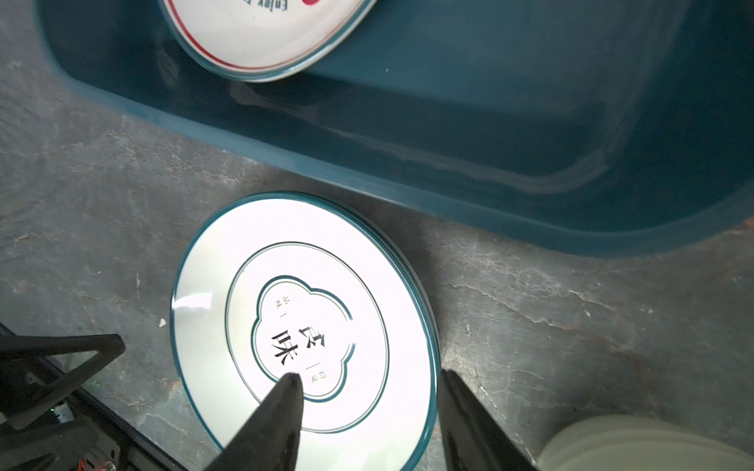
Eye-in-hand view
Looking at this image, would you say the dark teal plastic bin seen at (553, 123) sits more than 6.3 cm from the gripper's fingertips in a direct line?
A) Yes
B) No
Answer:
A
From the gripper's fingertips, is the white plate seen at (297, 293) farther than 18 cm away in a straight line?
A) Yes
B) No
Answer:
B
